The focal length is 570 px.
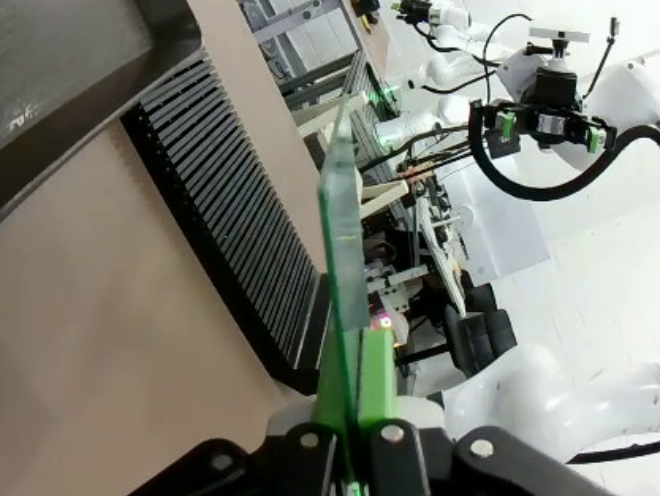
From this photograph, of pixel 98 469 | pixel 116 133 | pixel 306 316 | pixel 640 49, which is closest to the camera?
pixel 98 469

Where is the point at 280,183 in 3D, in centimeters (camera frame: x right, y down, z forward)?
(-6.4, -8.4, 73.8)

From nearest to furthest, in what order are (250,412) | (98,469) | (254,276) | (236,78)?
1. (98,469)
2. (250,412)
3. (254,276)
4. (236,78)

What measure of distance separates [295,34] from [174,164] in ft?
12.133

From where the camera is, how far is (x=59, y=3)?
0.380m

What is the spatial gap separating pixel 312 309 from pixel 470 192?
209.2cm

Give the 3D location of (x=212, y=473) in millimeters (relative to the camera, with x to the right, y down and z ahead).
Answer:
(-22, 43, 103)

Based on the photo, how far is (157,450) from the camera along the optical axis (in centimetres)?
35.2

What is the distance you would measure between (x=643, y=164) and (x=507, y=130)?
170.98 inches

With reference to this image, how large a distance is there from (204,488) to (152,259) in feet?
1.124

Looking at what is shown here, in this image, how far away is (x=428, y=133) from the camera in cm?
244.0

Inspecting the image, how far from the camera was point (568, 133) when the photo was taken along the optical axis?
626 mm

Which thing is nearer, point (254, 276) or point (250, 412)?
point (250, 412)

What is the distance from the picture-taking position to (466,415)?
817 mm

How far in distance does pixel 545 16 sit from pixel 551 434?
12.466ft

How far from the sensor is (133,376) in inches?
14.10

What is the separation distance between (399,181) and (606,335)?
7.505 ft

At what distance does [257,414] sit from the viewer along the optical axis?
49.1 centimetres

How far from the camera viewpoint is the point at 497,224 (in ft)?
8.367

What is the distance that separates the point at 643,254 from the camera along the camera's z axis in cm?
397.7

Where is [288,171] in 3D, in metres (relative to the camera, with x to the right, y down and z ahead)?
(-0.056, -0.103, 0.778)

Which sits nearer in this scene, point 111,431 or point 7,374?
point 7,374

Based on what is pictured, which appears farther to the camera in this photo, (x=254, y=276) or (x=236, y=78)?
(x=236, y=78)
